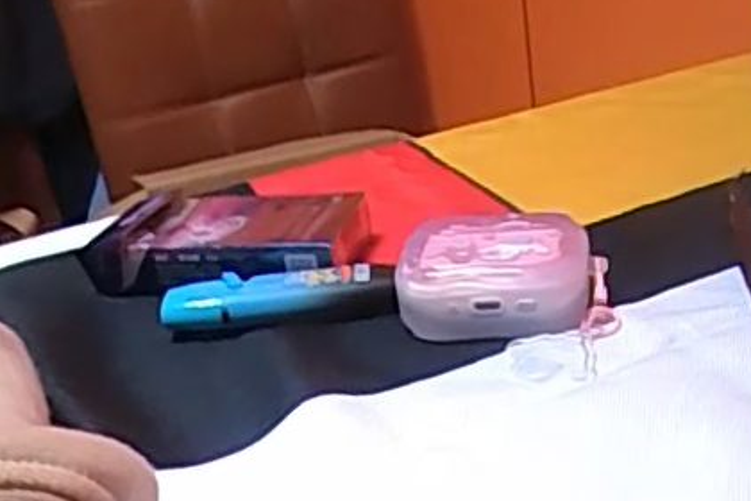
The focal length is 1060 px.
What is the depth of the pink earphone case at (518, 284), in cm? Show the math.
Edges: (394, 283), (607, 270)
Physical size ~ 7.4 cm
Apparent size = sqrt((607 - 394)**2 + (283 - 270)**2) = 213 px
Depth = focal length * physical size / apparent size = 1060 * 7.4 / 213 = 36.8 cm
